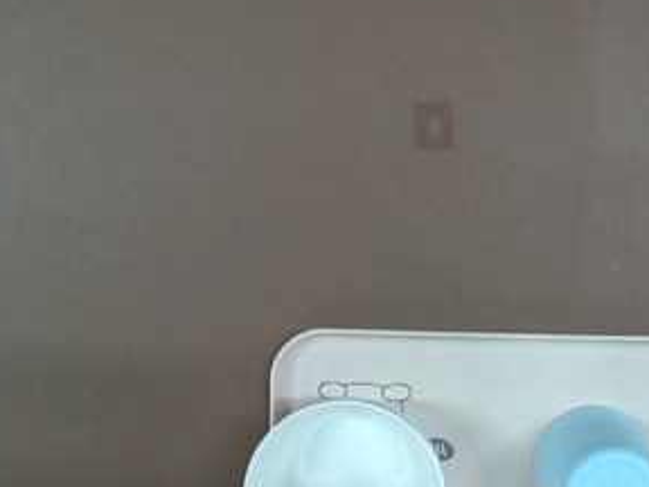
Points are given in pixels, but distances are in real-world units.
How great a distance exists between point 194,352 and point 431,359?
0.498 ft

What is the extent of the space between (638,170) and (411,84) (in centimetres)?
15.3

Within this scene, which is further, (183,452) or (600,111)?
(183,452)

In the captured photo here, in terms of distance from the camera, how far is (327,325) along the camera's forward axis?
0.562m

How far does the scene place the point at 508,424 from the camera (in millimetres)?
545

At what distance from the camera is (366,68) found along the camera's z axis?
56.0cm

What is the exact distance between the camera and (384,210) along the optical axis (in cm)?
55.8

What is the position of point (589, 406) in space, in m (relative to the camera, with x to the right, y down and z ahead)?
(0.169, 0.104, 0.536)

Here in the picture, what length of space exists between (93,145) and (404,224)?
20.2 cm

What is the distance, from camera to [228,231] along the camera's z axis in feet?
1.874

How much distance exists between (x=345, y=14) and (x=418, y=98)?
0.068 meters

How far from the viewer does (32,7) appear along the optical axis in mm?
588

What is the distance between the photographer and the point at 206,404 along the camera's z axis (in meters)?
0.573

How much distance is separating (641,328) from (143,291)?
1.047 feet

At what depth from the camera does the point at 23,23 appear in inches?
23.20

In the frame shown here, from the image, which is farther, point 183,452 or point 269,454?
point 183,452

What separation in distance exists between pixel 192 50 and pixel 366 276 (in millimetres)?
176

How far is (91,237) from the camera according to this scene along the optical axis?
58.3 centimetres

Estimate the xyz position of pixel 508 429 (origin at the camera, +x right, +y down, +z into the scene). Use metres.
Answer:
(0.118, 0.120, 0.545)

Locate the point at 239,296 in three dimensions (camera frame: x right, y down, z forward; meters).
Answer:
(-0.052, 0.035, 0.570)

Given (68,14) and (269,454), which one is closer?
(269,454)
